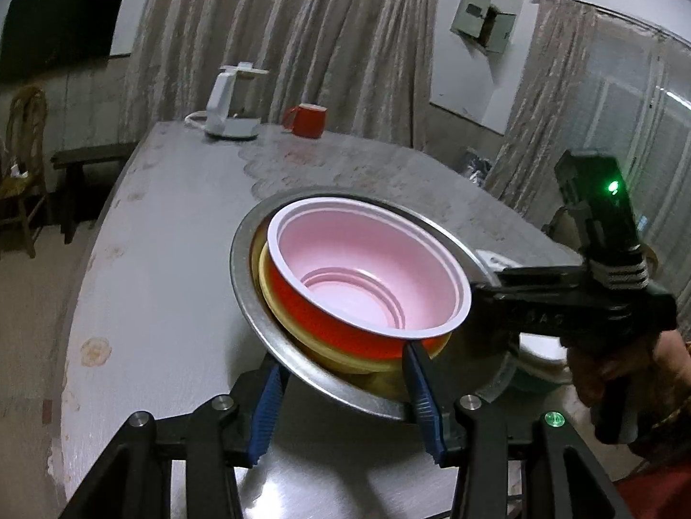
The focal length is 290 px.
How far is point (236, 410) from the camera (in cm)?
7.4
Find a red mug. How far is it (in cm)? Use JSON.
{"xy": [309, 117], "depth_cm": 71.0}
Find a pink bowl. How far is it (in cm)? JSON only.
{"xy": [357, 259], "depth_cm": 20.2}
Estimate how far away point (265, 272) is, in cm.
13.2
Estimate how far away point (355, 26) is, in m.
1.479
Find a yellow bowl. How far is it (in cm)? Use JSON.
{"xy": [323, 352], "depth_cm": 11.3}
